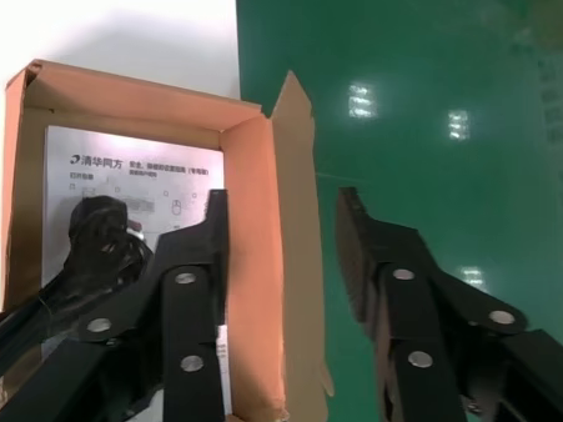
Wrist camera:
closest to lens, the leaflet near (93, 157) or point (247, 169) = The leaflet near (93, 157).
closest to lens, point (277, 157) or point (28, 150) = Point (28, 150).
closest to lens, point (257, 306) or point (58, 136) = Point (58, 136).
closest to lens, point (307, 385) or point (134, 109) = Point (134, 109).
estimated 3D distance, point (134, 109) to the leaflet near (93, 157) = 0.047 m.
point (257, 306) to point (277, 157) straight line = 0.120 m.
